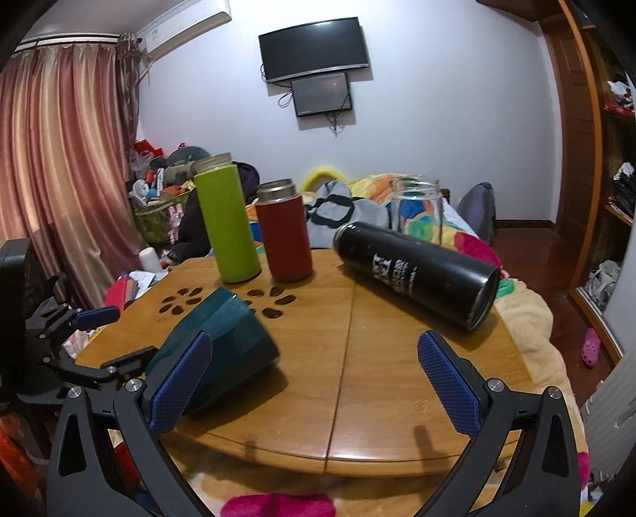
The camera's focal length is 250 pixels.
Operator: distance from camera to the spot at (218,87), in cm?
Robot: It's 148.4 centimeters away.
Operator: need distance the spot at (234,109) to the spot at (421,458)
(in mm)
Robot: Around 2092 millimeters.
